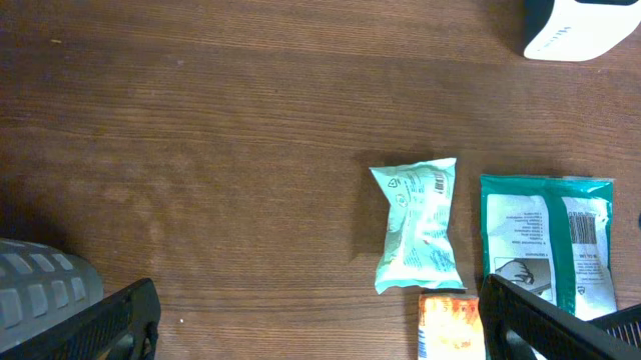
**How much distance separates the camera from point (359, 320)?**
Roughly 0.31 m.

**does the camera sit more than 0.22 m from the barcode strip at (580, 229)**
Yes.

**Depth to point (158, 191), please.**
Roughly 0.32 m.

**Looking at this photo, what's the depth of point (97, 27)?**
Roughly 0.34 m.

